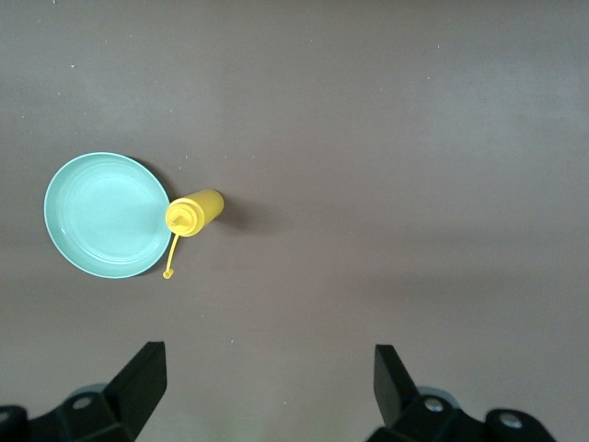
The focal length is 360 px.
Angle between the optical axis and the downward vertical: 11°
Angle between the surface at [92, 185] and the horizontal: 6°
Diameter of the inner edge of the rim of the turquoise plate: 0.185 meters
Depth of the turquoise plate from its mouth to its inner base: 0.019 meters
